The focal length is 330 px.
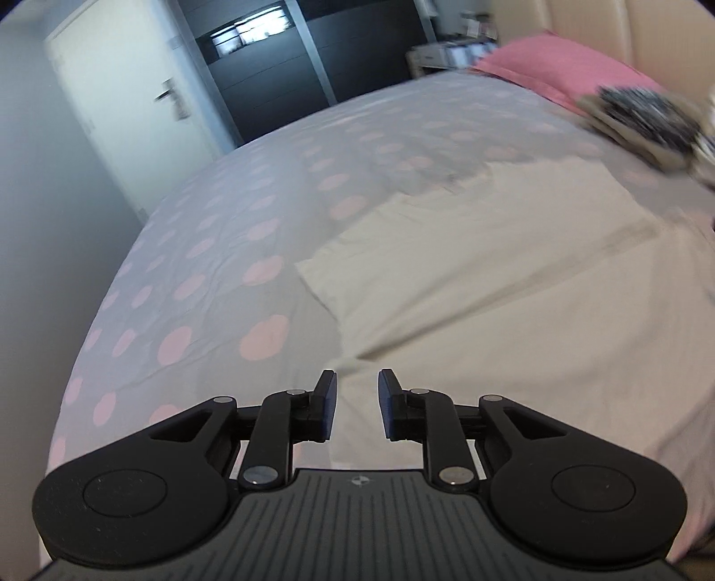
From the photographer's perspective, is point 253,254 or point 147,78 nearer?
point 253,254

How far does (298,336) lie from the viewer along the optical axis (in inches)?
15.34

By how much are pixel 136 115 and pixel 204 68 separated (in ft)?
1.979

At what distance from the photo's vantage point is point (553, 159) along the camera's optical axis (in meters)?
0.505

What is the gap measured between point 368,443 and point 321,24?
2.536 m

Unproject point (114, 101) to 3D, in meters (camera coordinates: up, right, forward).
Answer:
(1.443, -1.794, 1.616)

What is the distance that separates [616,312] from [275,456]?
13.61 inches

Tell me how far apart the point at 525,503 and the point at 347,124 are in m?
1.166

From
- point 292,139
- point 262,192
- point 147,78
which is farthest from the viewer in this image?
point 147,78

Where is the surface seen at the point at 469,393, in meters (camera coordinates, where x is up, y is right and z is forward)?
(-0.082, 0.095, 0.273)

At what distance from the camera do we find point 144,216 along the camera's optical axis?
2.239 meters

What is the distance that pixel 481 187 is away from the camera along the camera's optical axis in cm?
49.6

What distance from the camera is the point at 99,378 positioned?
0.484 metres

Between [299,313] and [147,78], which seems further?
[147,78]

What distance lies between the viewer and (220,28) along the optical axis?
1591 mm

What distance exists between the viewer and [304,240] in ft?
1.791

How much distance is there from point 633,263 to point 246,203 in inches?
32.01

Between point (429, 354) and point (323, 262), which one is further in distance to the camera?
point (323, 262)

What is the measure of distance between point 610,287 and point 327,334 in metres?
0.327

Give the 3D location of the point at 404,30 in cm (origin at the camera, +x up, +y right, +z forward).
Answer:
(198.7, 32.7, 187.0)

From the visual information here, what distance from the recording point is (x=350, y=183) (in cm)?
65.8

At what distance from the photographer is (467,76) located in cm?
118.9

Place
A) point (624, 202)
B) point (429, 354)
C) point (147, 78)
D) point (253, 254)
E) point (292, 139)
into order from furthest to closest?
point (147, 78) > point (292, 139) > point (253, 254) > point (624, 202) > point (429, 354)
